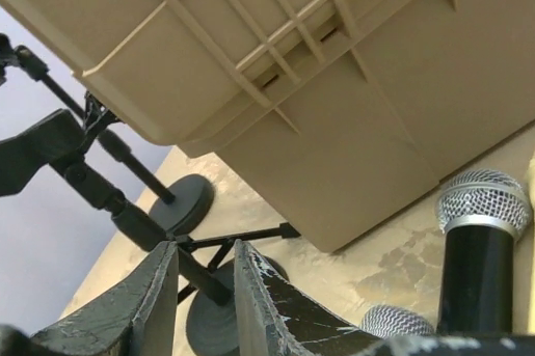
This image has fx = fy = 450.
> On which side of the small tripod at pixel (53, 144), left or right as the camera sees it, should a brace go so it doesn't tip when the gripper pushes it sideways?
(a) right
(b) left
b
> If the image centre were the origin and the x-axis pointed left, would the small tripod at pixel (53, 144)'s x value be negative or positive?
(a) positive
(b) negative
a
